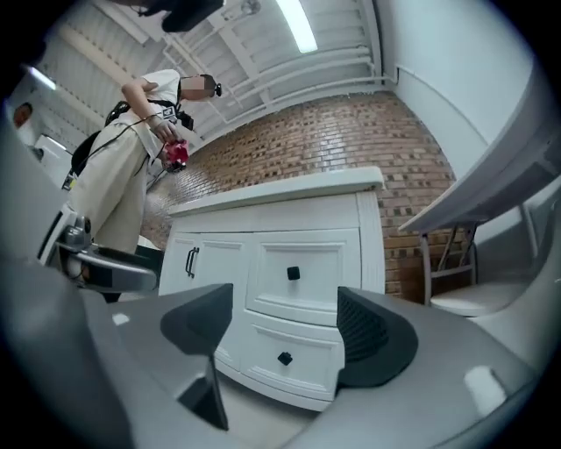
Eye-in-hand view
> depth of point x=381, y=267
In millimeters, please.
approx. 229 millimeters
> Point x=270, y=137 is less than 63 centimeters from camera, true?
no
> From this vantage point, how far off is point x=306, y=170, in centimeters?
approx. 93.5 centimeters
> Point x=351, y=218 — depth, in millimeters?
approx. 286 millimeters
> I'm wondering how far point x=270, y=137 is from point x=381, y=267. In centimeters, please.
approx. 149.8 centimeters
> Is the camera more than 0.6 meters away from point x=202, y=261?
no
